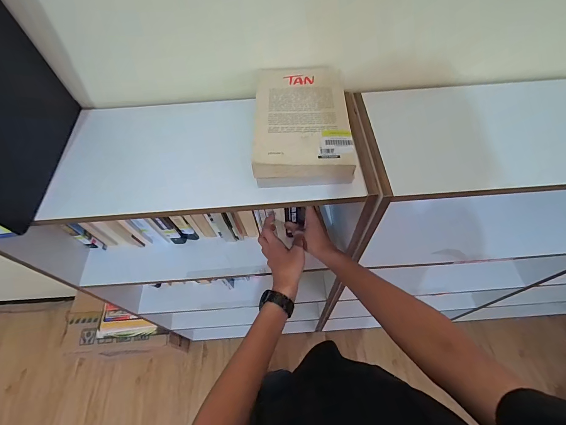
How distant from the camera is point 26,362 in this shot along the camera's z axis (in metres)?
1.471

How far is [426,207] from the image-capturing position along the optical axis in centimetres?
88.1

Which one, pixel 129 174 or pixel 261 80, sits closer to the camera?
pixel 261 80

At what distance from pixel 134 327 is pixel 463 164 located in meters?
1.301

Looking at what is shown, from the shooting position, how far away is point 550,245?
0.858 meters

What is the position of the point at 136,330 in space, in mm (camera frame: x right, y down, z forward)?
(-612, 495, 1199)

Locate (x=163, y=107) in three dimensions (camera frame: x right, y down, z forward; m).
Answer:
(-0.253, -0.223, 0.609)

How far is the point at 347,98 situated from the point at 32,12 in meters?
0.480

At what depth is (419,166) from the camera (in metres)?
0.532

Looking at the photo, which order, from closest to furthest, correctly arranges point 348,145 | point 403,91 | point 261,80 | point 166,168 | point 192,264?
1. point 348,145
2. point 261,80
3. point 403,91
4. point 166,168
5. point 192,264

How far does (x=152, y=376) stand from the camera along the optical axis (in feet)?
4.392

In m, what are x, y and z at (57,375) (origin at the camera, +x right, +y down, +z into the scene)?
(-1.074, 0.776, 1.363)

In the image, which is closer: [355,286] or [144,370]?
[355,286]

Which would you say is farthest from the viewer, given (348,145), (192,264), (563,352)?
(563,352)

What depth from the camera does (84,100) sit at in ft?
1.688

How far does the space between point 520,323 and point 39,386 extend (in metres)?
2.313

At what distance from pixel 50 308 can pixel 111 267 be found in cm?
127.8

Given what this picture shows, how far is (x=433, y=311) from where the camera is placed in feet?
1.330

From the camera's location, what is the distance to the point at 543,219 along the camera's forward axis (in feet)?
2.766

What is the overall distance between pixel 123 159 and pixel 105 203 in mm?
96

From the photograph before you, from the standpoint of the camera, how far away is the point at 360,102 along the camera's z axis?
1.676 ft

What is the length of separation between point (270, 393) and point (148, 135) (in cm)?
59.6

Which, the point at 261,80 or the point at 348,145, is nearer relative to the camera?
the point at 348,145
